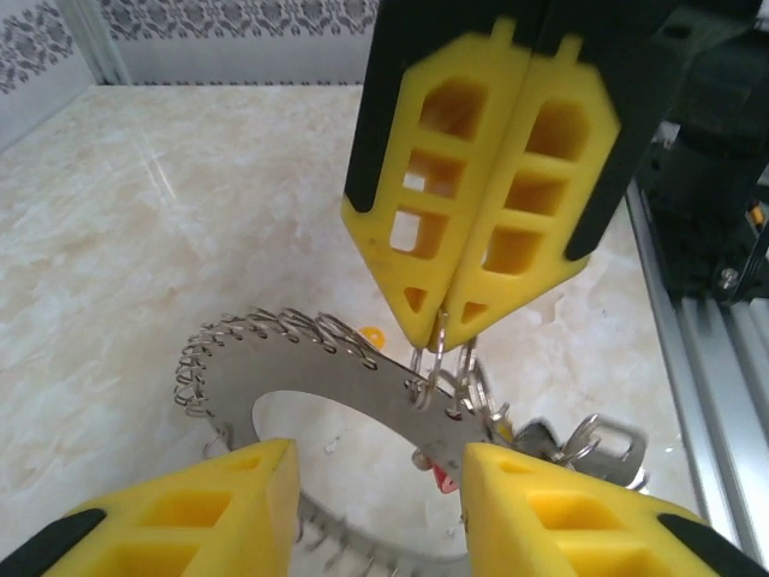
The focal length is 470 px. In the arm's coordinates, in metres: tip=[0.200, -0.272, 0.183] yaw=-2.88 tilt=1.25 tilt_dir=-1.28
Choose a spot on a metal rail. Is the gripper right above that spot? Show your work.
Metal rail: at (709, 361)
Going straight down, the gripper lands: below the picture
Error right in the picture: about 0.192 m
Error up in the picture: about 0.139 m
Picture right, in the arm's axes = (cos(yaw), sin(yaw)) = (cos(-2.88), sin(-2.88)) = (-0.966, -0.259)
Picture up, in the arm's axes = (-sin(yaw), cos(yaw)) = (0.259, -0.966)
Move = error right * picture right + error up * picture up = 0.192 * (-0.966, -0.259) + 0.139 * (0.259, -0.966) = (-0.149, -0.184) m
Goal = tip + move = (0.200, -0.272) + (-0.149, -0.184) = (0.051, -0.456) m
Length of the move = sqrt((-0.149)^2 + (-0.184)^2) = 0.237 m
Lined up (within 0.02 m)? 0.237 >= 0.02, so no
